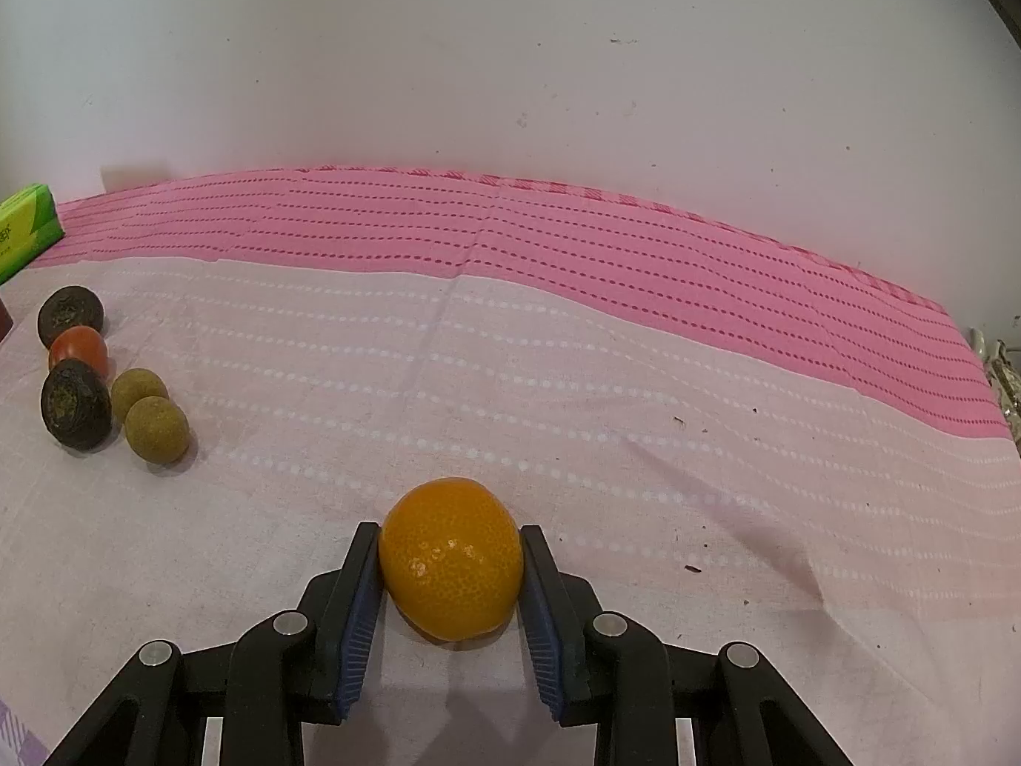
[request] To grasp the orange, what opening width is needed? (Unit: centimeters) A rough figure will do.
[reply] 3cm.
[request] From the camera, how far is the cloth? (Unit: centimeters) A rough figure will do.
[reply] 17cm.
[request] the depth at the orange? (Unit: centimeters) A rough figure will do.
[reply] 10cm.
